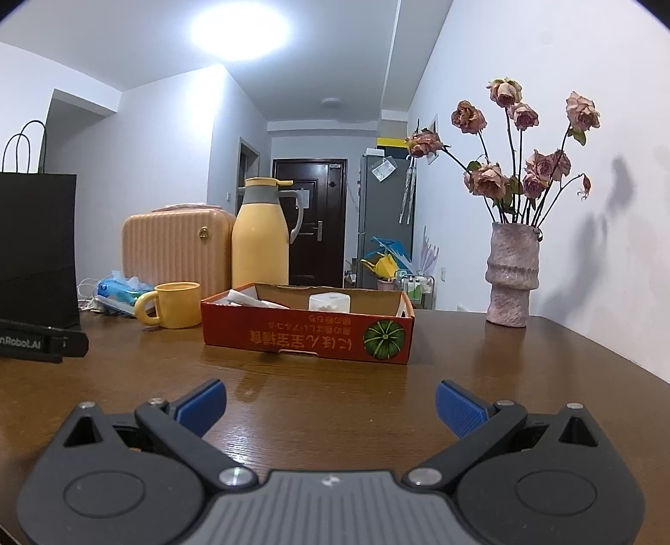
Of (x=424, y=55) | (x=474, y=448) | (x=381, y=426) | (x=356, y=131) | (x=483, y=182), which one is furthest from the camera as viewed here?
(x=356, y=131)

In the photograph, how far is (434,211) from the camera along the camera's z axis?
2374 mm

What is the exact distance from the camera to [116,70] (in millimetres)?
2316

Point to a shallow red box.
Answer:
[307,336]

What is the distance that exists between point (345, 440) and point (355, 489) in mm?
241

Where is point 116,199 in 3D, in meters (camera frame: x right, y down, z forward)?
(-2.363, -0.858, 2.875)

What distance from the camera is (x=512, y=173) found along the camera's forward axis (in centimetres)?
107.2

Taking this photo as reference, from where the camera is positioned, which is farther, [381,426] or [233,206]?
[233,206]

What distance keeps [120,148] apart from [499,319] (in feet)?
12.536

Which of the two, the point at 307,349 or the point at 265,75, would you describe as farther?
the point at 265,75

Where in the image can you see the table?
[314,410]

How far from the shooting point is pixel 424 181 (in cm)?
276.0

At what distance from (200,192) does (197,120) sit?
771 mm

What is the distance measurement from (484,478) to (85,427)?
0.098 metres

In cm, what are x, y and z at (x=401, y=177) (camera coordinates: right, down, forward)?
(68.1, -99.1, 319.6)

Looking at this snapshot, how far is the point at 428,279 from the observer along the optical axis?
7.249ft

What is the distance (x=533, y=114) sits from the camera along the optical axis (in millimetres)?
481

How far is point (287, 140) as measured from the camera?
486.2 cm

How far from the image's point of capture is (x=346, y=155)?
15.849 ft
